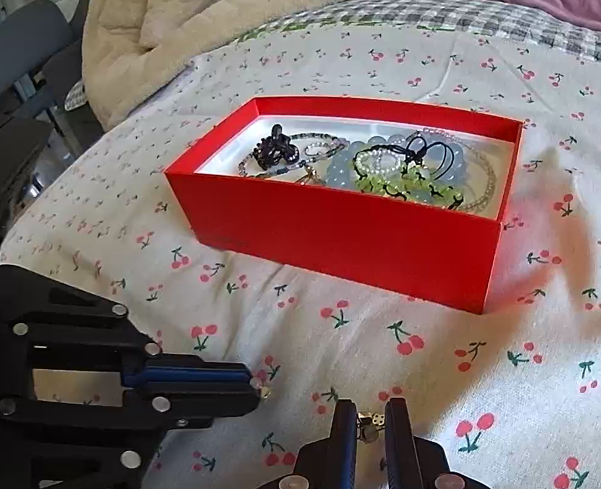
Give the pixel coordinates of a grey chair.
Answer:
(22, 57)

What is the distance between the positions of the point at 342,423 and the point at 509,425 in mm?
65

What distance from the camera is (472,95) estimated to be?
302 mm

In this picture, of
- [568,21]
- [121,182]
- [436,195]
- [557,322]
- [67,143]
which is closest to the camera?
[557,322]

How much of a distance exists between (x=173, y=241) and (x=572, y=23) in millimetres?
580

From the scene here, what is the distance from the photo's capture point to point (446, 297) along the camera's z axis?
0.163 m

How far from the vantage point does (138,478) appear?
0.100 metres

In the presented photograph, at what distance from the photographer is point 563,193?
0.185 metres

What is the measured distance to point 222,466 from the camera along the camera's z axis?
0.461ft

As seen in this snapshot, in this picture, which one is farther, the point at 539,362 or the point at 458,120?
the point at 458,120

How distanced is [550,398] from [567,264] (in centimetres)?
8.0

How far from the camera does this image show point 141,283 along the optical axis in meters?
0.231

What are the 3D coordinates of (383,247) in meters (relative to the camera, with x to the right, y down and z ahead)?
(0.036, 0.001, 0.163)

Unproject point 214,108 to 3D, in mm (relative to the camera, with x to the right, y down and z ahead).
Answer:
(-94, -146, 384)

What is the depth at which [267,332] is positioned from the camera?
0.182 metres

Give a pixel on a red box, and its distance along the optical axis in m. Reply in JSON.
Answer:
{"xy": [345, 230], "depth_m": 0.168}

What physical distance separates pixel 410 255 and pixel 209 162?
138 mm

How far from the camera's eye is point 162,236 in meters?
0.256

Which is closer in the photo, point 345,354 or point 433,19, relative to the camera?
point 345,354
